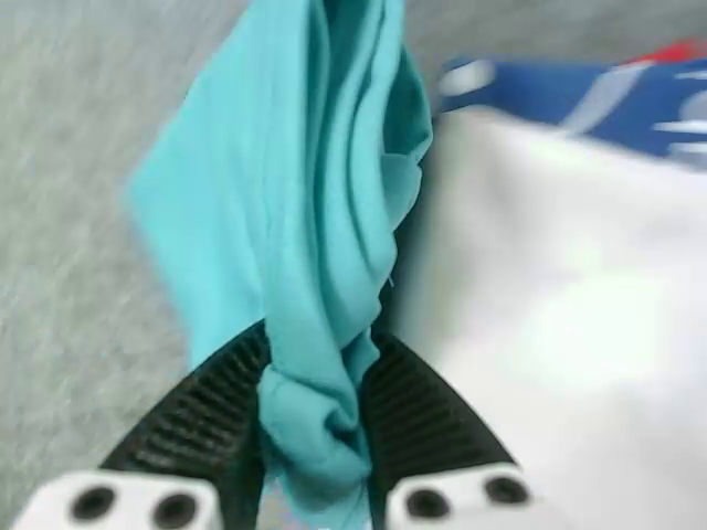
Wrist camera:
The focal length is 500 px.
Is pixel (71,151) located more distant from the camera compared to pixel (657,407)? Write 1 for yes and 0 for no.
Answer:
1
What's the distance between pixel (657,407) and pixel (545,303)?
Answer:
4.5 centimeters
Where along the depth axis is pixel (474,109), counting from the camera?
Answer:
17.0 centimeters
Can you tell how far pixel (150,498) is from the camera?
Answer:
7.3 centimeters
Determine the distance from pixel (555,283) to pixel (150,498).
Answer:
13.2 centimeters
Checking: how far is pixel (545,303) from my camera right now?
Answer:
16.2 centimeters
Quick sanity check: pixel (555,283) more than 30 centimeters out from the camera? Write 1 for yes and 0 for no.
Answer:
0
